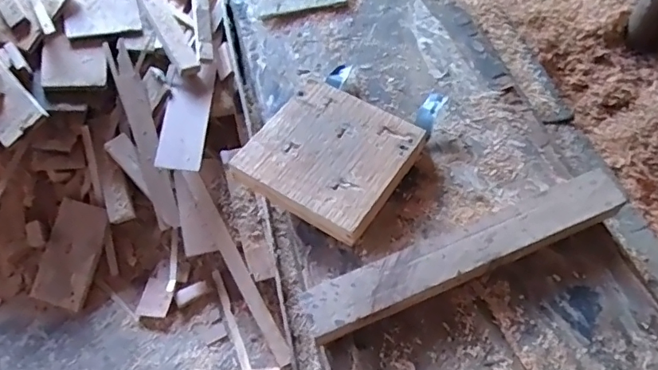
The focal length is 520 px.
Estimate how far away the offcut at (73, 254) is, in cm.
145.4
